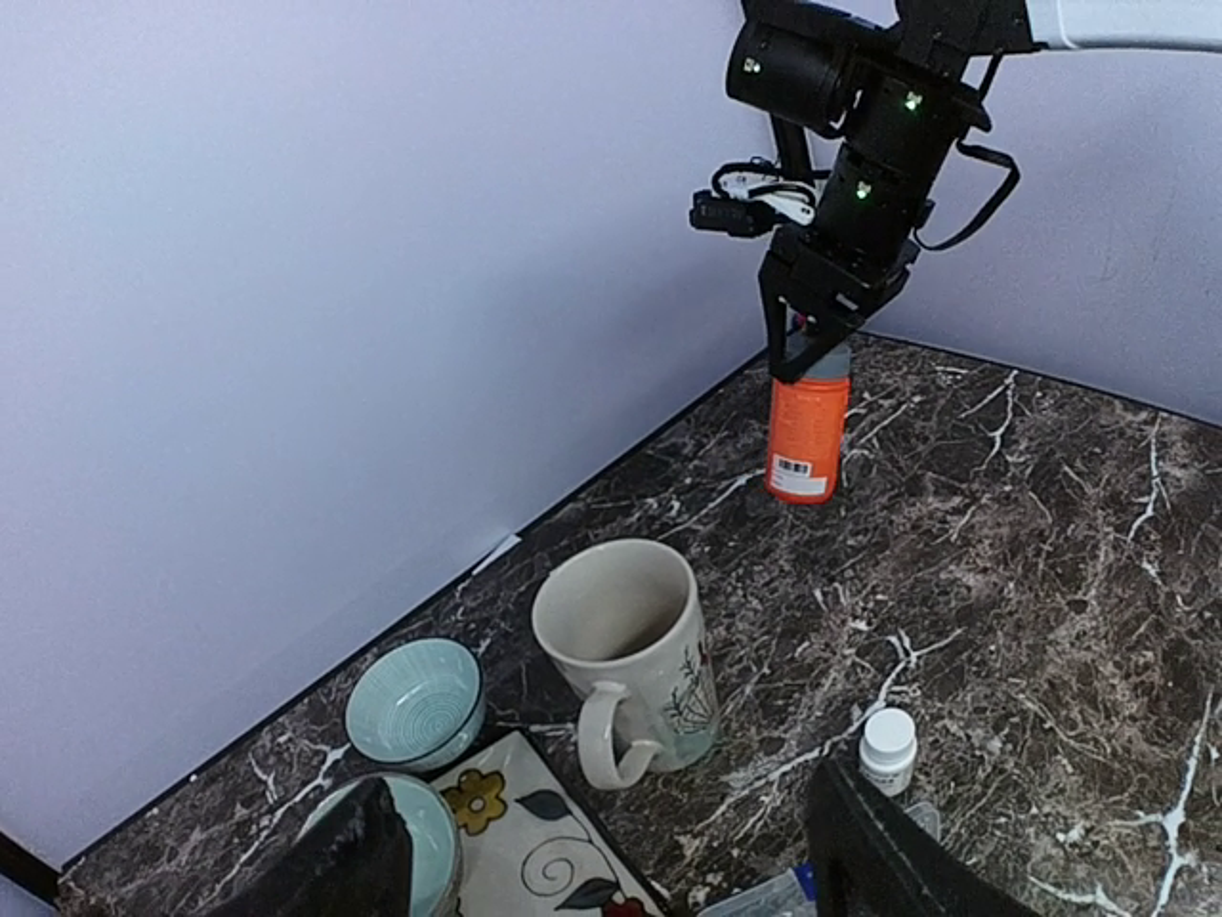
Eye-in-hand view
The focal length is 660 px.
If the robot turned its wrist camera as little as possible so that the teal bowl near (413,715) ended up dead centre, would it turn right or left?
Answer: Left
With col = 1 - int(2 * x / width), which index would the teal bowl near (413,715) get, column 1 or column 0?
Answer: Column 1
